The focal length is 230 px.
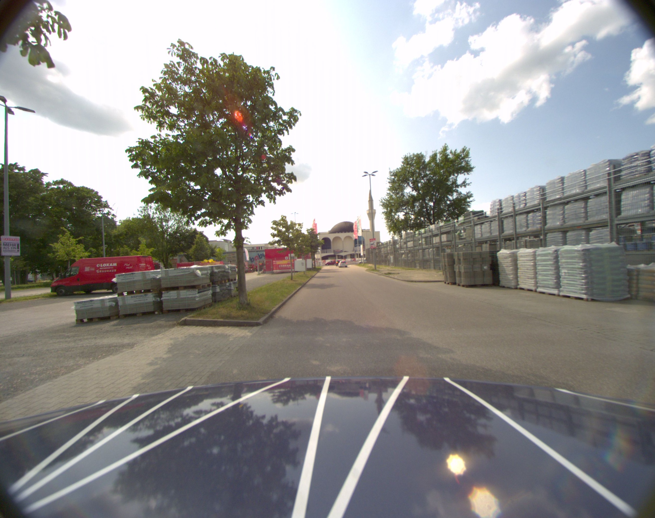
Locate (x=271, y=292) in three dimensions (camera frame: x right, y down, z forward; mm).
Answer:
(-2877, 1535, 11540)

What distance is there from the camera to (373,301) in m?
9.09

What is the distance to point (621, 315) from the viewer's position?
18.4ft

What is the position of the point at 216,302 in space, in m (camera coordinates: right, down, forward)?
(-3.83, 1.41, 7.86)

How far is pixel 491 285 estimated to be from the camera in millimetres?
10335

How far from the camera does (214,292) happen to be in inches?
323

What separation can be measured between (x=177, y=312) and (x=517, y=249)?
618 inches

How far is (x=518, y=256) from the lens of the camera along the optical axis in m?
9.29

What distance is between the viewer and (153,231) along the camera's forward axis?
59404mm

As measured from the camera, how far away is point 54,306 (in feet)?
39.4

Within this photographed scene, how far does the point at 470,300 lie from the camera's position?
8.43m

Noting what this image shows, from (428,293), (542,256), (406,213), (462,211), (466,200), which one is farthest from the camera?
(406,213)

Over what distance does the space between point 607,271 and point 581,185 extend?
204 inches

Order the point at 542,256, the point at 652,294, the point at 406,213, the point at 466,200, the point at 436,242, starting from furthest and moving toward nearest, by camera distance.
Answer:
1. the point at 406,213
2. the point at 466,200
3. the point at 436,242
4. the point at 542,256
5. the point at 652,294

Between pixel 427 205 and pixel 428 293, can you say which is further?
pixel 427 205

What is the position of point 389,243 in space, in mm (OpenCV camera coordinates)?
(10069, -3015, 38150)

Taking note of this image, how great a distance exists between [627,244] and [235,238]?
13466mm

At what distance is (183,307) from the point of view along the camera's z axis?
273 inches

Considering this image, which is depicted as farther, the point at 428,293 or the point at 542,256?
the point at 428,293

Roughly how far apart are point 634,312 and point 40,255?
7338 cm

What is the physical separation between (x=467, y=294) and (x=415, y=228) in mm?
45377

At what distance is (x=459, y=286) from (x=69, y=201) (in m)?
67.6

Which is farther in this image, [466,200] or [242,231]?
[466,200]
